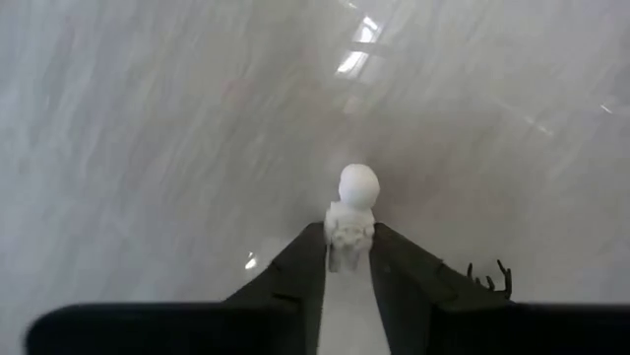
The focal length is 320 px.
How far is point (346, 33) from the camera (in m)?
0.081
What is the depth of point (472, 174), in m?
0.100
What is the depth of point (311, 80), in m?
0.084
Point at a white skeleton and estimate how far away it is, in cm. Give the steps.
Pixel: (348, 223)
Edge pixels: (343, 265), (358, 163)
Span in the image = √((358 - 343)² + (265 - 163)²) = 103 px
Actual span ≈ 3.0 cm
Distance = focal length · actual span / span in the image = 320 · 3.0 / 103 = 9.3 cm
